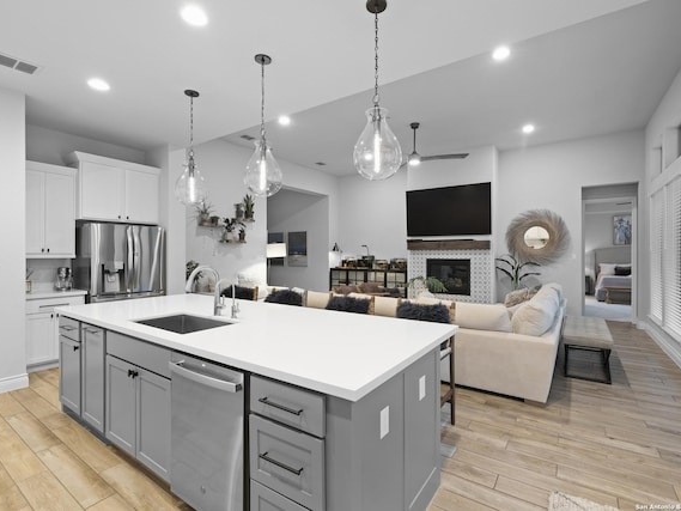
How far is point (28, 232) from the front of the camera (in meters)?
3.92

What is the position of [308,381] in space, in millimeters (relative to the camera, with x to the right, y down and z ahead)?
(-109, 430, 1231)

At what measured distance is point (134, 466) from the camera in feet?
7.12

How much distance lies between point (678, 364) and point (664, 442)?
2083 millimetres

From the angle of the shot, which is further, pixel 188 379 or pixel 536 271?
pixel 536 271

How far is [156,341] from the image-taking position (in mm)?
1842

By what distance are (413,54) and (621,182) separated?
195 inches

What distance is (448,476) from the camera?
1991 millimetres

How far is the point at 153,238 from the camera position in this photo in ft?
15.4

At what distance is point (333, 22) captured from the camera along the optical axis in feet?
7.71

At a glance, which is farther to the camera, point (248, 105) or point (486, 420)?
point (248, 105)

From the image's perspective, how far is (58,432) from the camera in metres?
2.59

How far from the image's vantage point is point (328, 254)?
833cm

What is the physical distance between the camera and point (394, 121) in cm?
512

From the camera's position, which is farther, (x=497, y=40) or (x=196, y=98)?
(x=196, y=98)

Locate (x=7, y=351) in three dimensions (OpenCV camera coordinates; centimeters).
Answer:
(-308, 89, 345)

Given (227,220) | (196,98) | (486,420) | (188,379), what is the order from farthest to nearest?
(227,220) → (196,98) → (486,420) → (188,379)

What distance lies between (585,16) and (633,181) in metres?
4.63

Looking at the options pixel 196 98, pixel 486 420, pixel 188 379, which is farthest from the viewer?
pixel 196 98

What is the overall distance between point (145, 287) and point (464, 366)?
12.8 feet

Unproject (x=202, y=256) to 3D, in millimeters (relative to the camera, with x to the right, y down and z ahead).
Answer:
(-2175, 18, 5775)

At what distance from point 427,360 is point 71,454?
230cm

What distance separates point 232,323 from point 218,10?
6.43 feet
